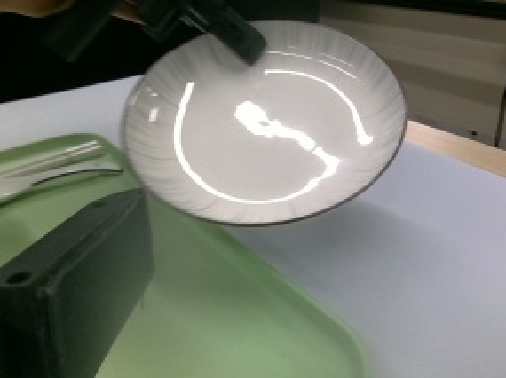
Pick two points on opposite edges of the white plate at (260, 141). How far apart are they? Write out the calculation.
Real size ≈ 18.4 cm
Edges: (129, 157), (399, 90)
Size in pixels = √((399 − 129)² + (157 − 90)²) = 278 px
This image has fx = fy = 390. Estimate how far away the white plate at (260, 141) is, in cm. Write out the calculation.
Distance = focal length × real size ÷ size in pixels = 390 × 18.4 ÷ 278 = 25.8 cm
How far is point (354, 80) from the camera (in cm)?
28.5
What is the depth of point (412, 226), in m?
0.285
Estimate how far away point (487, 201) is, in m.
0.312
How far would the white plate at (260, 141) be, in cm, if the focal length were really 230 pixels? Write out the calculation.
Distance = focal length × real size ÷ size in pixels = 230 × 18.4 ÷ 278 = 15.2 cm
